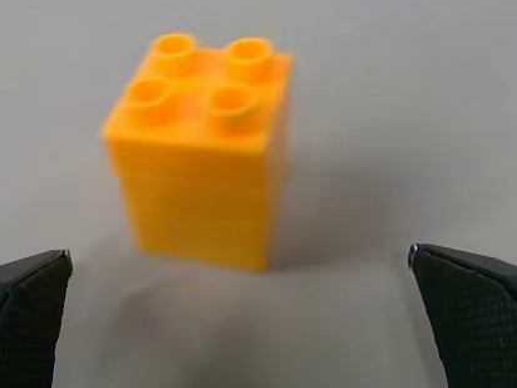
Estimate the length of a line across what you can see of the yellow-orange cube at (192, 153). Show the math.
Real size ≈ 4.5 cm
Edge pixels: (185, 256), (201, 46)
Size in pixels = √((201 − 185)² + (256 − 46)²) = 211 px
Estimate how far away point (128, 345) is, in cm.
10.0
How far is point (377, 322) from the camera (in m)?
0.102
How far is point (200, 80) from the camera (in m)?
0.097
